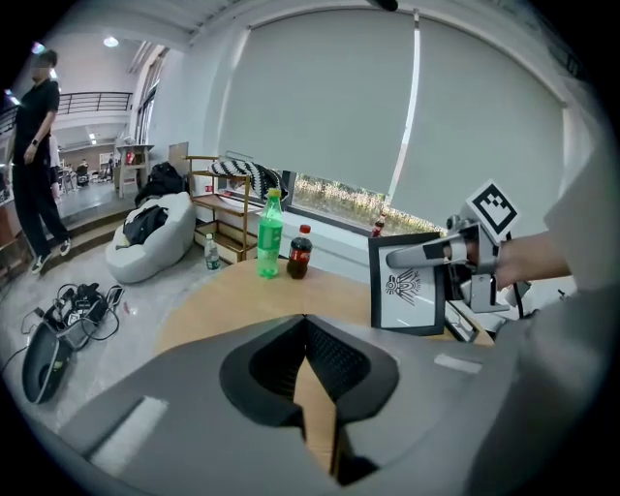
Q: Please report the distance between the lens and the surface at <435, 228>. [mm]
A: Looks like 971 mm.
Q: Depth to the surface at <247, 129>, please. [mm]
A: About 1153 mm.
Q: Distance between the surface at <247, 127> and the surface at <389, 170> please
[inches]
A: Somewhere around 53.1 in.
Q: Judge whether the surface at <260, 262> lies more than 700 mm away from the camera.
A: no
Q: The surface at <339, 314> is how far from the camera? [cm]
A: Close to 34.5 cm.
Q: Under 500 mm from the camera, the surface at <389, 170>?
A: no
